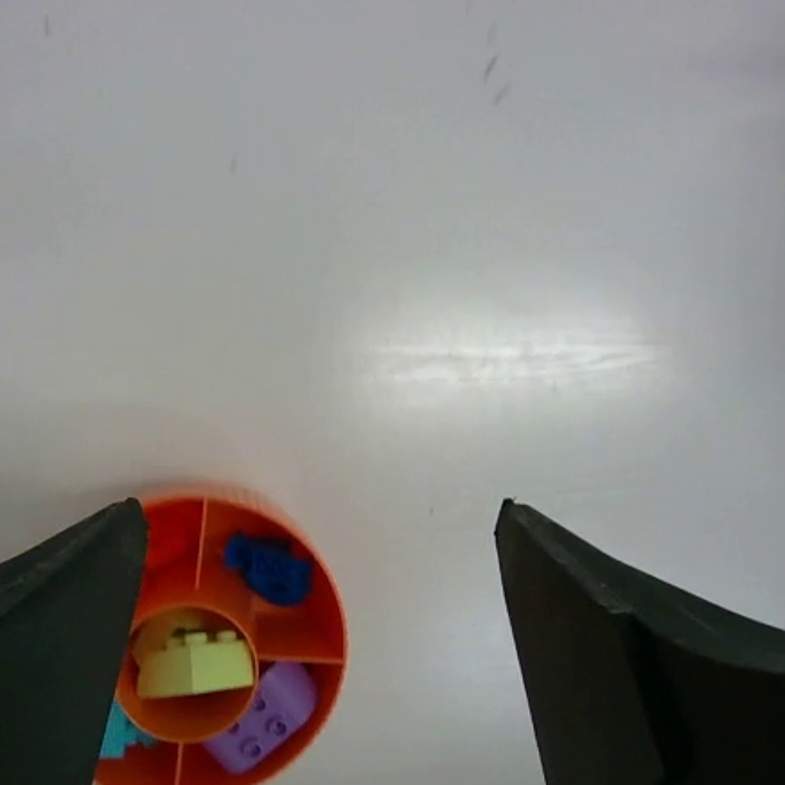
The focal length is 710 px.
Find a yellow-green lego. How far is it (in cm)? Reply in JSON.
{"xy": [196, 663], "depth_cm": 29.3}
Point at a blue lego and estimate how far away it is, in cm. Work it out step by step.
Position in the image: (277, 575)
Edges: (230, 539), (306, 593)
Size in the image = √((306 − 230)² + (593 − 539)²) = 93 px
Real size ≈ 4.9 cm
Distance = focal length × real size / size in the image = 710 × 4.9 / 93 = 37.4 cm
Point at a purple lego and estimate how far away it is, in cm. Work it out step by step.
Position in the image: (281, 708)
Edges: (220, 762), (308, 673)
Size in the image = √((308 − 220)² + (762 − 673)²) = 125 px
Real size ≈ 6.0 cm
Distance = focal length × real size / size in the image = 710 × 6.0 / 125 = 34.1 cm
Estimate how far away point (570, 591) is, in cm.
9.8
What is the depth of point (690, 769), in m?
0.065
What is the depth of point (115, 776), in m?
0.326
